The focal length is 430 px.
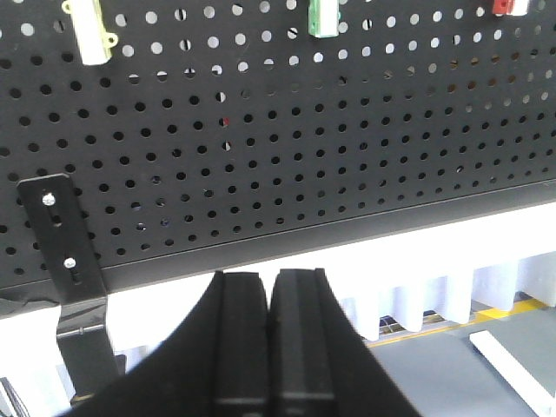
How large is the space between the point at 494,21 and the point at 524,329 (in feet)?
4.44

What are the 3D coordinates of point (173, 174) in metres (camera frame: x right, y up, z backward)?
(-0.063, 0.009, -0.281)

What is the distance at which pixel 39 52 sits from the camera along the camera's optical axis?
232 millimetres

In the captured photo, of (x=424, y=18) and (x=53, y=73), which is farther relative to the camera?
(x=424, y=18)

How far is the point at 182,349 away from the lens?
0.08 metres

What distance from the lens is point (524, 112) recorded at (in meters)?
0.33

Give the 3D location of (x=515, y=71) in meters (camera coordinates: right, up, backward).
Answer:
(0.179, 0.085, -0.314)

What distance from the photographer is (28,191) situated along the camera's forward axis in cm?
25.8

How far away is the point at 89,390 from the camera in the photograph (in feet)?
0.93

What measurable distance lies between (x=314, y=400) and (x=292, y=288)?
0.03 metres

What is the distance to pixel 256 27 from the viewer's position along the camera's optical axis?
25.7 centimetres

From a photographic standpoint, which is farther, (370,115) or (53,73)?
(370,115)

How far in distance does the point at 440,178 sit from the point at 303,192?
112mm

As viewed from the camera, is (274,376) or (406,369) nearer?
(274,376)

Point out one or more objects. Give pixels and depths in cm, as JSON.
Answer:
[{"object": "black bracket", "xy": [65, 261], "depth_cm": 28.0}]

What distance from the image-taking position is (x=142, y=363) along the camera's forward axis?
71mm

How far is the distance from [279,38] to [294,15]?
16 mm

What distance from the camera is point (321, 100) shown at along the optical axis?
0.29 metres
